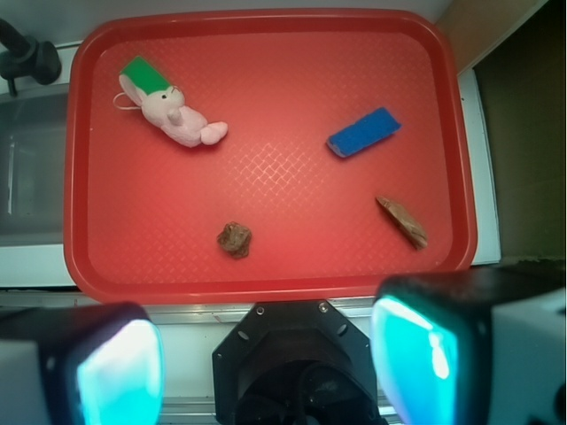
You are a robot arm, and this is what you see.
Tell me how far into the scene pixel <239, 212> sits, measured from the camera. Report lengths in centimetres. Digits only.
29.8
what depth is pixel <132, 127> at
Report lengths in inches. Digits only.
11.9
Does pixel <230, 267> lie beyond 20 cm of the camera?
yes
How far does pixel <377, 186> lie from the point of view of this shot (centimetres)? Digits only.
30.3
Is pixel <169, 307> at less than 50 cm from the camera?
yes
